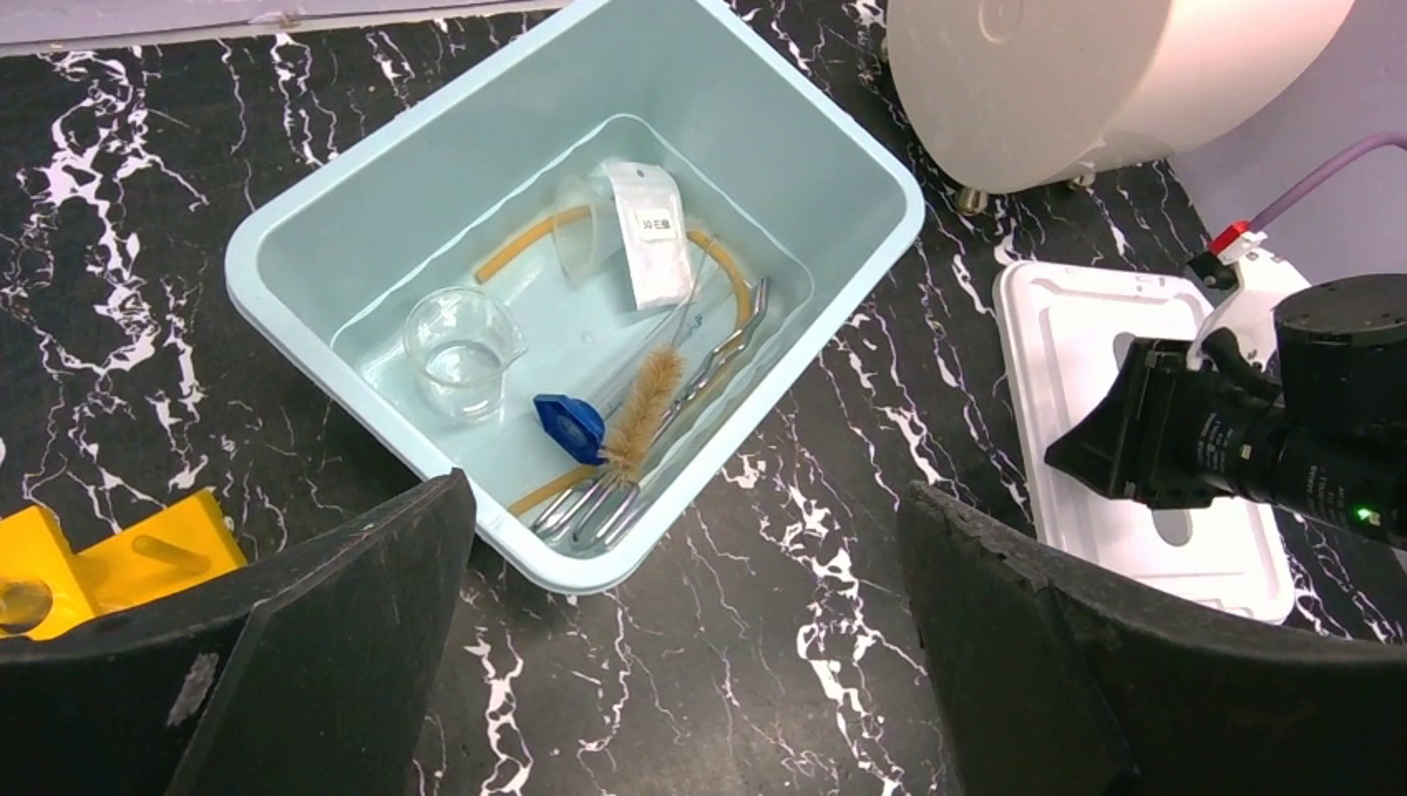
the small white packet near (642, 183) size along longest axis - 9.4 centimetres.
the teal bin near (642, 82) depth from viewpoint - 44.9 centimetres.
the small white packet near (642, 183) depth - 46.7 centimetres.
